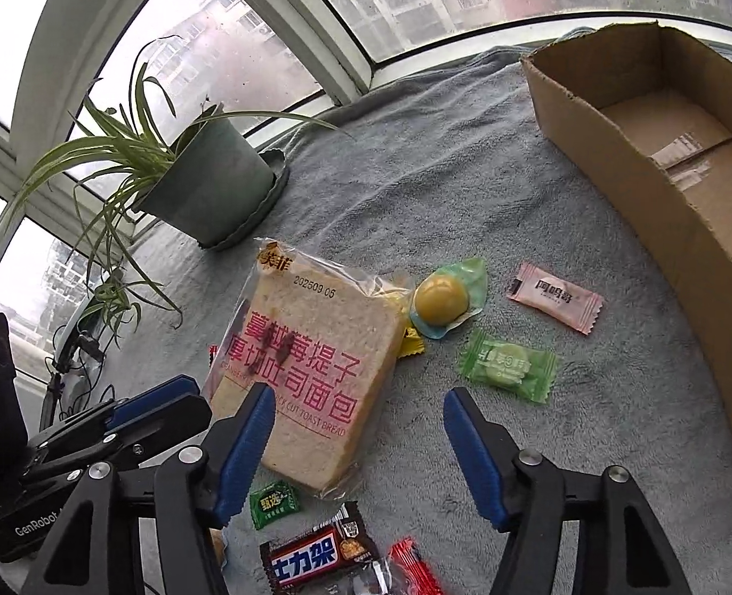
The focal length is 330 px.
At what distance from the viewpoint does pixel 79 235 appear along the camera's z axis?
568 millimetres

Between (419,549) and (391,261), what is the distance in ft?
0.539

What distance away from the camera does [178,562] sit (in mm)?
37

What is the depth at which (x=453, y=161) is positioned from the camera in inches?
8.36

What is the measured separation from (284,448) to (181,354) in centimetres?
21.5

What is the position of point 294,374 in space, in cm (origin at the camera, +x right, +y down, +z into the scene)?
(-3.3, 3.5, 14.5)

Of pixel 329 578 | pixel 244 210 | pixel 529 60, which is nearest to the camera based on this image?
pixel 329 578

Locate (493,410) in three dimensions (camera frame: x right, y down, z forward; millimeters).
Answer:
(58, 50, 134)

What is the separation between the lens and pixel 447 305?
0.159 m

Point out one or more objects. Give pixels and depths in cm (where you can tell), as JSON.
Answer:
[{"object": "light green candy", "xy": [508, 365], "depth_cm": 13.7}, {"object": "potted spider plant", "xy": [210, 184], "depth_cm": 27.2}, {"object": "pink sachet", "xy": [556, 298], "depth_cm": 13.7}, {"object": "yellow jelly cup", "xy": [442, 301], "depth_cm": 16.0}, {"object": "open empty cardboard box", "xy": [674, 184]}]

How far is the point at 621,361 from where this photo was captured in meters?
0.111

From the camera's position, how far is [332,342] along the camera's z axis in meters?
0.144

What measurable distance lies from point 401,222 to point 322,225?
73 mm

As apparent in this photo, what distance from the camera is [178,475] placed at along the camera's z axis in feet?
0.192

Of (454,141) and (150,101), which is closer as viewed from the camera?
(454,141)

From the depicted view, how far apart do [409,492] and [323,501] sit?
0.050 m

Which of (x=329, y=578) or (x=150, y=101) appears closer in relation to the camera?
(x=329, y=578)

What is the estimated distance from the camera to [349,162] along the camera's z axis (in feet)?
0.942
